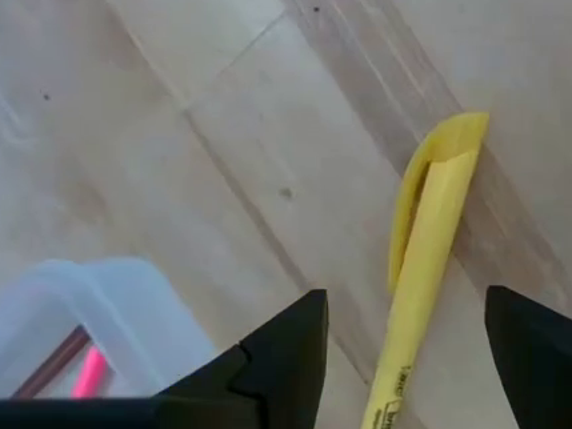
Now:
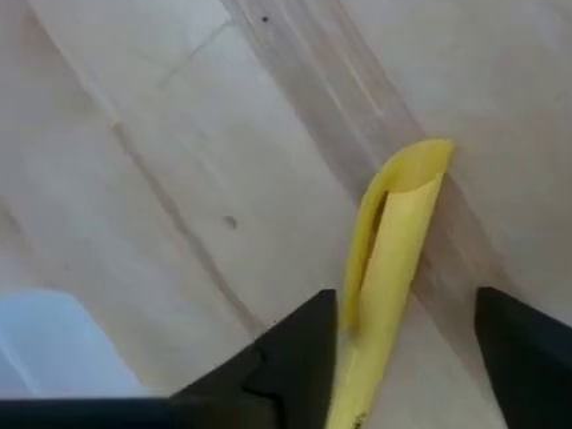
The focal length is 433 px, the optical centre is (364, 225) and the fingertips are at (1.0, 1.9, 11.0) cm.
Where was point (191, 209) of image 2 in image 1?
[252, 185]
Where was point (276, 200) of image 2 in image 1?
[327, 173]
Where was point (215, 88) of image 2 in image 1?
[272, 73]
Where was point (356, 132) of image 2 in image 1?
[398, 108]
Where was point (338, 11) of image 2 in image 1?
[378, 0]
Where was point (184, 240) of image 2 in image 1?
[247, 212]
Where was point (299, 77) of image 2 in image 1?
[345, 61]
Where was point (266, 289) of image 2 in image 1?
[318, 254]
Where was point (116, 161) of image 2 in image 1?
[186, 143]
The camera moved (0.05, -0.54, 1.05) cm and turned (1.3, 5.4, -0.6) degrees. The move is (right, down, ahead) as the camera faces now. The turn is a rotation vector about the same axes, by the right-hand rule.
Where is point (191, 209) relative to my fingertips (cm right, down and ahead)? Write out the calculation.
In image 1: (252, 185)
Lens distortion: small
With the camera's turn undone = (252, 185) rotated by (-1.3, -5.4, 0.6) degrees = (208, 192)
Parallax in x = 208 - 191 = 17 px
Pixels from centre = 208 - 364 = -156 px
Depth = (focal length × move right - pixels from centre × move ahead) / parallax = (433 × 0.05 - (-156) × 1.05) / 17 = (21.65 - (-163.8)) / 17 = 185.45 / 17 = 10.9 cm
Right of the camera = (x - centre x) × depth / focal length = (191 - 364) × 10.9 / 433 = -4.4 cm
Down from the camera = (y - centre y) × depth / focal length = (209 - 225) × 10.9 / 433 = -0.4 cm
From the fingertips = (right, down, depth) - fingertips = (-4.4, -0.4, 10.9) - (1.0, 1.9, 11.0) = (-5.4, -2.3, -0.1) cm
If I closed now, would that point be between the fingertips? no
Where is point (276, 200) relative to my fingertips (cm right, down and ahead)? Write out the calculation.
In image 1: (327, 173)
Lens distortion: small
With the camera's turn undone = (327, 173) rotated by (-1.3, -5.4, 0.6) degrees = (286, 182)
Parallax in y = 182 - 200 = -18 px
Pixels from centre = 182 - 225 = -43 px
Depth = (focal length × move down - pixels from centre × move ahead) / parallax = (433 × (-0.54) - (-43) × 1.05) / (-18) = (-233.82 - (-45.15)) / (-18) = -188.67 / (-18) = 10.5 cm
Right of the camera = (x - centre x) × depth / focal length = (276 - 364) × 10.5 / 433 = -2.1 cm
Down from the camera = (y - centre y) × depth / focal length = (200 - 225) × 10.5 / 433 = -0.6 cm
From the fingertips = (right, down, depth) - fingertips = (-2.1, -0.6, 10.5) - (1.0, 1.9, 11.0) = (-3.1, -2.5, -0.5) cm
If I closed now, would that point be between the fingertips? no
